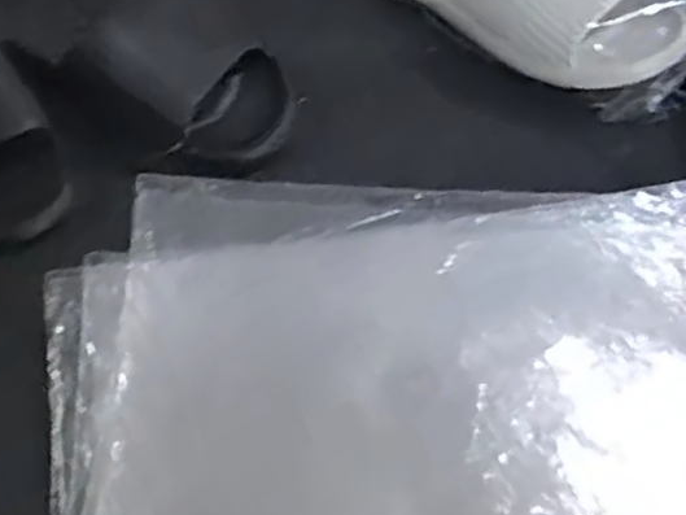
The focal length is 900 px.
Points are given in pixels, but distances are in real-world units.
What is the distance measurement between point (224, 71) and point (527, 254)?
9.40 inches

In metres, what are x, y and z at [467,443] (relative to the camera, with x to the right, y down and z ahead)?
(0.066, 0.098, 0.481)

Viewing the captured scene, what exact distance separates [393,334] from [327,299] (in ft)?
0.138

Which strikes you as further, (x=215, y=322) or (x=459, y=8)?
(x=459, y=8)

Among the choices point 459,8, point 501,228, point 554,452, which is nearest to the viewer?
point 554,452

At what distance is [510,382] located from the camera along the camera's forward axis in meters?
0.497

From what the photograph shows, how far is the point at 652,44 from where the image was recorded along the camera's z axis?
587 mm

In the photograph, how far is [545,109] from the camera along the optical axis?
61.8cm

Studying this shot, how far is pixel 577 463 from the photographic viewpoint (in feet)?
1.565

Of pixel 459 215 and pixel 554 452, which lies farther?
pixel 459 215

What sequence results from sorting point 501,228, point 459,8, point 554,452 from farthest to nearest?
point 459,8 → point 501,228 → point 554,452

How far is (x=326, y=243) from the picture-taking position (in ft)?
1.718

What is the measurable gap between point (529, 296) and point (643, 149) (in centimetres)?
15.5

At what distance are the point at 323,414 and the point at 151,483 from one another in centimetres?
9.6

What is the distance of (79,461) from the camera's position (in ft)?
1.574

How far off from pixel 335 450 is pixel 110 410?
0.402 ft

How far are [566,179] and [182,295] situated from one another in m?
0.279

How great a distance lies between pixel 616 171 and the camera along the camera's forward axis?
1.991ft

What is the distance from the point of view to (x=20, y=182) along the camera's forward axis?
0.583 meters

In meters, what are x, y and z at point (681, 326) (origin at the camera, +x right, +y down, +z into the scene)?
(0.193, 0.039, 0.512)

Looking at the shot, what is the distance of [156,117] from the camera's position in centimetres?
58.9

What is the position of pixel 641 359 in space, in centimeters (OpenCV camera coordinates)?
(16.7, 5.7, 50.3)
